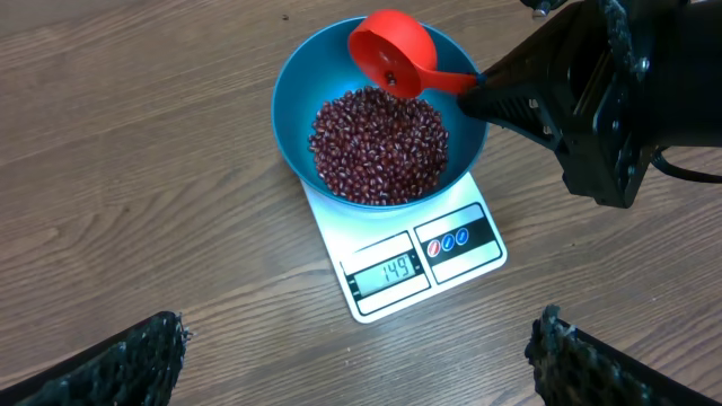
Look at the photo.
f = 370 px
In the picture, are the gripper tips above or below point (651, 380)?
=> The gripper tips appear above point (651, 380) in the picture.
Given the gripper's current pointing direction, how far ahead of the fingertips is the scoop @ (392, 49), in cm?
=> It's 18.8 cm.
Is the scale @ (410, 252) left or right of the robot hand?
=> I'd say right.
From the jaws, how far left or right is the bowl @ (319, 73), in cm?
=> About 3.8 cm left.
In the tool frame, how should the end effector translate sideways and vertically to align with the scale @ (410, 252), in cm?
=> It's 4.3 cm right and 11.3 cm down.
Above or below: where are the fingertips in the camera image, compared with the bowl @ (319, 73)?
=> The fingertips appear below the bowl @ (319, 73) in the camera image.
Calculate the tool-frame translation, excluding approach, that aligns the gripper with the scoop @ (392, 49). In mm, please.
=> Shift 19 mm right and 58 mm up.
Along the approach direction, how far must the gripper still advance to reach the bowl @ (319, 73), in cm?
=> It's 27.1 cm.
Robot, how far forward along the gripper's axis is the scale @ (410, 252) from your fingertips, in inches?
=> Approximately 8.2 in.
